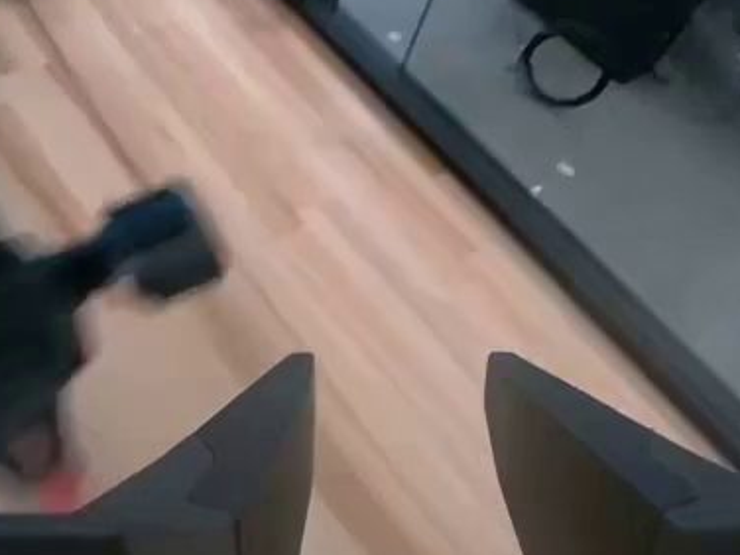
* **how much farther the point at (487, 58) is than the point at (463, 451):** 1803 mm
* **the point at (213, 144) z distance from camera:** 521 mm
* **far object the point at (660, 347) vs the point at (435, 22):** the point at (435, 22)
* **more remote of the point at (422, 184) and the point at (485, 48):** the point at (485, 48)
* **distance the point at (487, 58) to the point at (435, 22):** 226 mm
* **the point at (660, 347) distance from the point at (463, 451):** 204 mm
